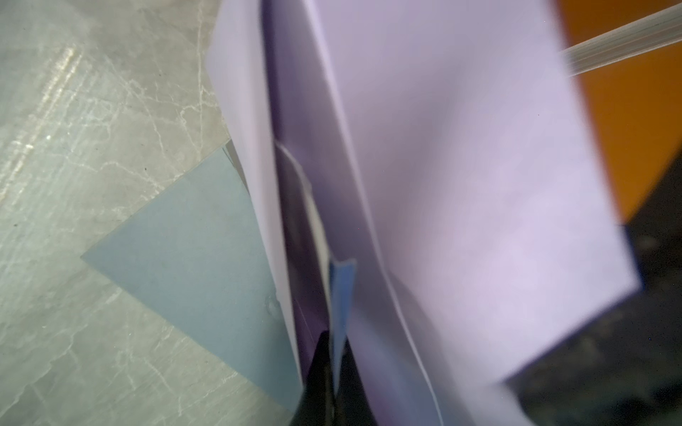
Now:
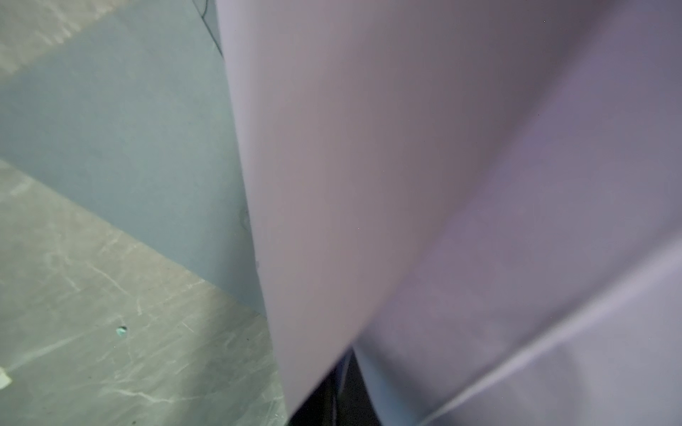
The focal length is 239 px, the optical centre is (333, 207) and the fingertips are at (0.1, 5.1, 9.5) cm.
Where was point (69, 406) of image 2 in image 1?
out of view
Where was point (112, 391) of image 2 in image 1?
out of view
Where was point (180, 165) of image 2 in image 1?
[219, 265]
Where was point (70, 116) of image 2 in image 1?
[151, 242]
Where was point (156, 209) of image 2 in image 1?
[200, 303]
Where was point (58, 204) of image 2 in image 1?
[133, 307]
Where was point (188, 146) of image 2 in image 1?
[225, 249]
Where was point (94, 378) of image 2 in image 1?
out of view
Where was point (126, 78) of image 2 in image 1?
[187, 211]
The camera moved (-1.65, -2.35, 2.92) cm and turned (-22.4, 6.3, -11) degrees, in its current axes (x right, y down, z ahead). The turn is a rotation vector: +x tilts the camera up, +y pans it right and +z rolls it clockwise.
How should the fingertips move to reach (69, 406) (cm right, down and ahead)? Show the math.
Same point in image 1: out of view, so can't triangulate
Depth by eye ~ 14.5 cm
Right of the camera ~ -16.1 cm
Down from the camera ~ 11.3 cm
From the fingertips = (right, down, depth) - fingertips = (-16.1, 11.3, 14.5) - (0.1, 5.1, 9.5) = (-16.2, 6.2, 5.0) cm
Would the fingertips close on that exact spot? no
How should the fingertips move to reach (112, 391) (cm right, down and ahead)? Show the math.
Same point in image 1: out of view, so can't triangulate
Depth by eye ~ 15.8 cm
Right of the camera ~ -14.6 cm
Down from the camera ~ 11.4 cm
From the fingertips = (right, down, depth) - fingertips = (-14.6, 11.4, 15.8) - (0.1, 5.1, 9.5) = (-14.7, 6.3, 6.3) cm
Would the fingertips close on that exact spot? no
